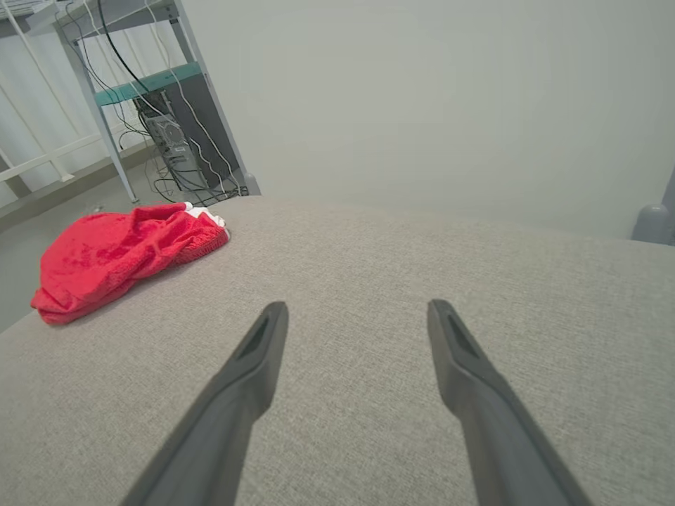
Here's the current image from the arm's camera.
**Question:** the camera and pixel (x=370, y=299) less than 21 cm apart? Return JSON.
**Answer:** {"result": false}

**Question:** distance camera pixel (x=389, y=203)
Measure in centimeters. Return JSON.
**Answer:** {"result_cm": 81.5}

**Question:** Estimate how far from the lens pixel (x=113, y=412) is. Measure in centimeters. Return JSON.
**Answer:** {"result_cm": 24.1}

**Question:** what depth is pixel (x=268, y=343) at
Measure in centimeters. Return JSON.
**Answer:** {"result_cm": 8.7}

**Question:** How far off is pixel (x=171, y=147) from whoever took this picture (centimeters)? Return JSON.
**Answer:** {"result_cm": 171.2}

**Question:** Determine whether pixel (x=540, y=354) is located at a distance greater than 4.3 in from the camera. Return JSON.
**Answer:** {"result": true}

